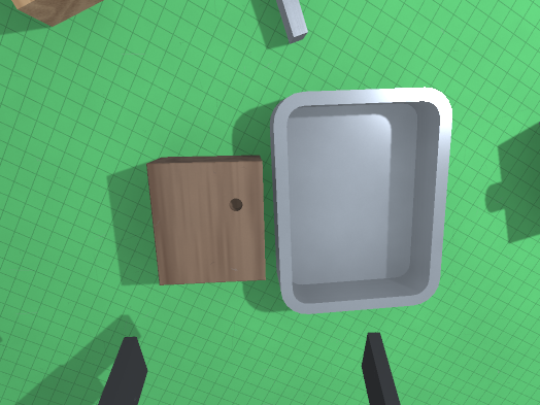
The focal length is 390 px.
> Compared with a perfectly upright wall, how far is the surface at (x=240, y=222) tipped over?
90°
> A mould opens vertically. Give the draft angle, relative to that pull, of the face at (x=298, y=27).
89°
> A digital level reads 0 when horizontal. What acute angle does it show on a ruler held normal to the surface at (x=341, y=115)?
90°
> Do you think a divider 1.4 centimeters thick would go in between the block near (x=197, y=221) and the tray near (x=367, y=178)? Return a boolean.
false
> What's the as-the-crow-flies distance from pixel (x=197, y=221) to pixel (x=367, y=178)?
11.6 centimeters
